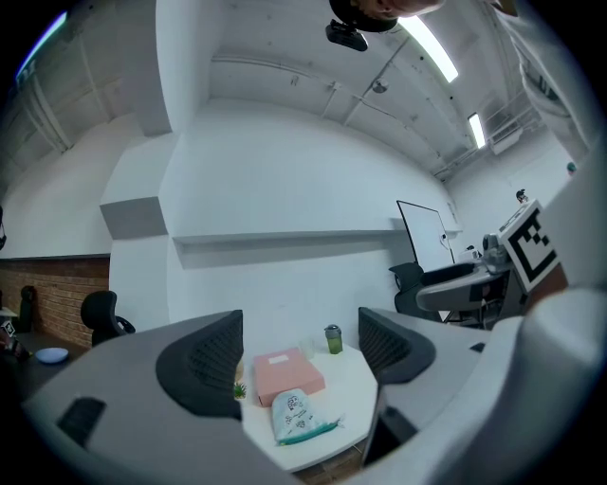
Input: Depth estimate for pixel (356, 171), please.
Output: The camera is 132 cm from pixel (356, 171).
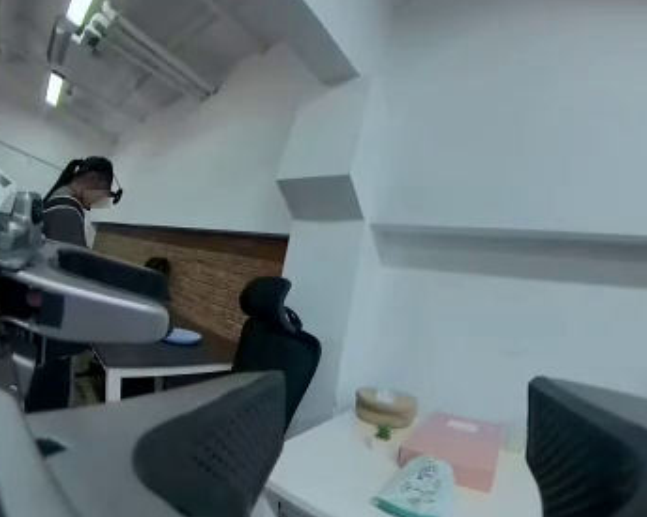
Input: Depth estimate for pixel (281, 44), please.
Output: The camera is 214 cm from pixel (281, 44).
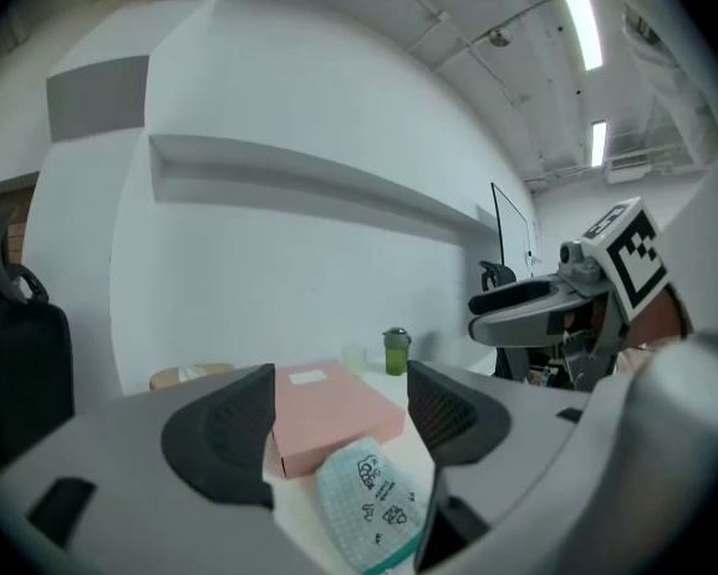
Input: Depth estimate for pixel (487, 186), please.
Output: The camera is 137 cm from pixel (487, 186).
